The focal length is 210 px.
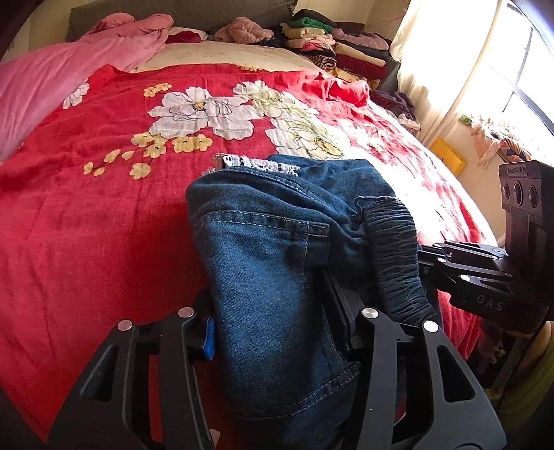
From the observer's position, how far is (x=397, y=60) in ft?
4.18

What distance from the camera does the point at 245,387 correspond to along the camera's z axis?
0.07 meters

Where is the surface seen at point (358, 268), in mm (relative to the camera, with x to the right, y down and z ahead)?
(42, 24, 103)

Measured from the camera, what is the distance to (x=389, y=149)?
1.151 ft

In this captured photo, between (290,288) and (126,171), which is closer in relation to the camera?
(290,288)

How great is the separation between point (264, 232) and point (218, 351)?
0.06 metres

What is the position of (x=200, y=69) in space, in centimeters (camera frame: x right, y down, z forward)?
(-17.0, -33.8, 36.6)

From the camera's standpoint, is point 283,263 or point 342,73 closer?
point 283,263

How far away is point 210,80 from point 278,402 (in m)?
0.43

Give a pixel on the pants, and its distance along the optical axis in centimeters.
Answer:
[274, 249], 10.1 centimeters

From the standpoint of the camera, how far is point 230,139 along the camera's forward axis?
226mm

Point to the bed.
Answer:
(86,242)

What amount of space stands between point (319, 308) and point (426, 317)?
6.1cm

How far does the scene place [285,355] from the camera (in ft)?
0.27

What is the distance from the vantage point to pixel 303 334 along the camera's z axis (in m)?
0.09

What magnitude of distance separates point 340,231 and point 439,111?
1805 mm

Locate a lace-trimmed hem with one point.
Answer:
[258,164]

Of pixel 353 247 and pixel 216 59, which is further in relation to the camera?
pixel 216 59

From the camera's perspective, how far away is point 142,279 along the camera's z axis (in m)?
0.12

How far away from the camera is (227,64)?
15.88 inches
